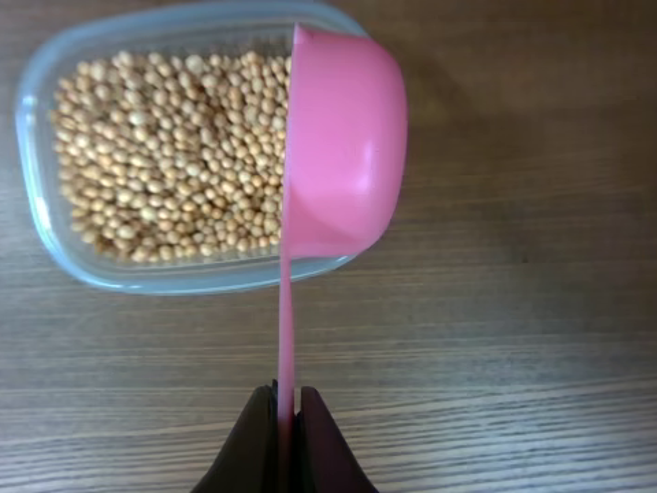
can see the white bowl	False
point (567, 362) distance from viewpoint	293 millimetres
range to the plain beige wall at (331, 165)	No plain beige wall in view
